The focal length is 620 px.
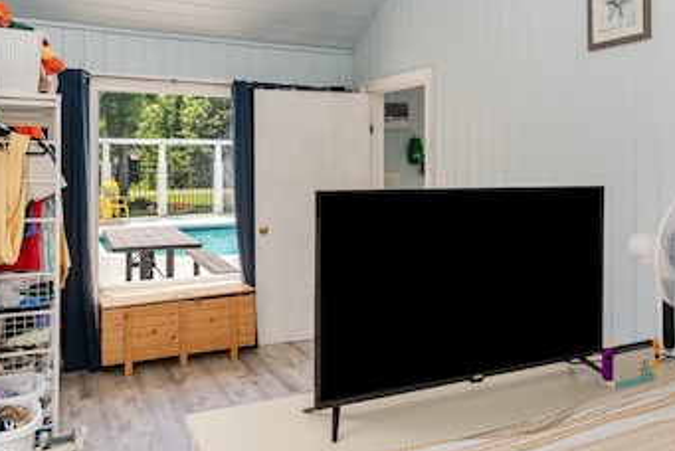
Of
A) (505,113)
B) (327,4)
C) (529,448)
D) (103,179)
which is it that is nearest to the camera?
(529,448)

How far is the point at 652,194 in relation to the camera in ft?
7.25

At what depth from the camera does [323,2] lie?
13.3 feet

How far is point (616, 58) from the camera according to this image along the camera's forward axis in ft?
7.58

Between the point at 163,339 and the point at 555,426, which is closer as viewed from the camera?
the point at 555,426

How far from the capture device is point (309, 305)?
4.70 m

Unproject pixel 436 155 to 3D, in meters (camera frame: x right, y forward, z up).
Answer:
(0.60, 3.64, 0.42)

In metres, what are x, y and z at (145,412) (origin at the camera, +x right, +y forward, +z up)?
(-0.99, 3.58, -0.96)

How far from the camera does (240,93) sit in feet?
14.4

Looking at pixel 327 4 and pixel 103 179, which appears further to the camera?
pixel 103 179

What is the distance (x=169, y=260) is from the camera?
16.2ft

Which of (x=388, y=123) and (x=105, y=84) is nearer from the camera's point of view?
(x=105, y=84)

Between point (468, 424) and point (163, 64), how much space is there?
3.59m

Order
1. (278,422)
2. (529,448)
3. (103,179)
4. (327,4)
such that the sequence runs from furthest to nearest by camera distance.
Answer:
(103,179) → (327,4) → (278,422) → (529,448)

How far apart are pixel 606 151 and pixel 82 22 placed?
10.9ft

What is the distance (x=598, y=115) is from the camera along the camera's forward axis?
241cm

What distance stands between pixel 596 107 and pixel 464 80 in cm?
101

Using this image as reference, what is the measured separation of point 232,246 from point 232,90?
7.72 ft

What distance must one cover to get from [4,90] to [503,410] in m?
2.42

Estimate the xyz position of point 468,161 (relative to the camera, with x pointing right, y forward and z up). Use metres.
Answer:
(0.73, 3.34, 0.36)

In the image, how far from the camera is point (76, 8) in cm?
386

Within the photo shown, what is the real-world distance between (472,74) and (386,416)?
2.23m

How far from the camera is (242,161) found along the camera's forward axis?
4.46 m
